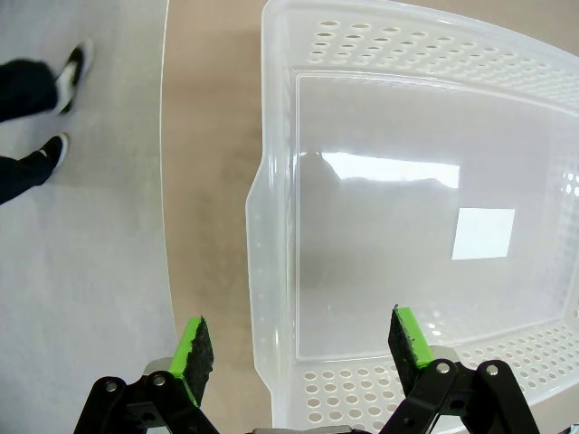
Question: Which of the surface at (414, 134) and the surface at (347, 23) is at the greater distance from the camera?
Answer: the surface at (414, 134)

Question: Camera distance of the basket at (362, 53)? Roughly is fine.
Answer: ~14 cm

Question: depth from camera for the surface at (129, 404)
Roughly is fine.
Answer: ~9 cm

Question: How far is the surface at (331, 39) from where the picture was taken? Roughly is fine.
Answer: ~12 cm

